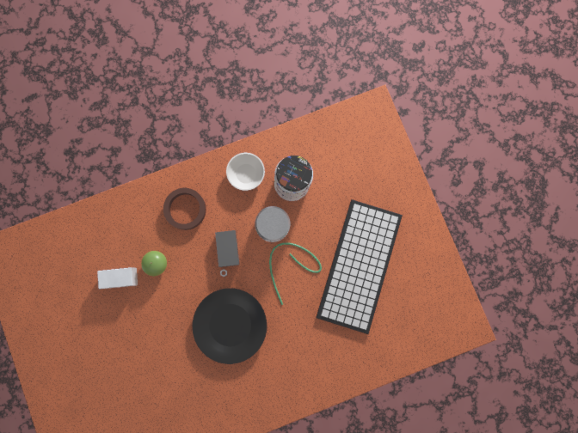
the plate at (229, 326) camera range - 4.1 feet.
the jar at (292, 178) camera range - 3.8 feet.
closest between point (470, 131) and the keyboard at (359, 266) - The keyboard at (359, 266).
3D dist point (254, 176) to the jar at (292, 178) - 0.5 feet.
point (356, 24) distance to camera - 7.4 feet.
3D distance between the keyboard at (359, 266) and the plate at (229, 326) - 1.1 feet.
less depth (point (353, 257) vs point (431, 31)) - Point (353, 257).
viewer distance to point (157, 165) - 7.1 feet.
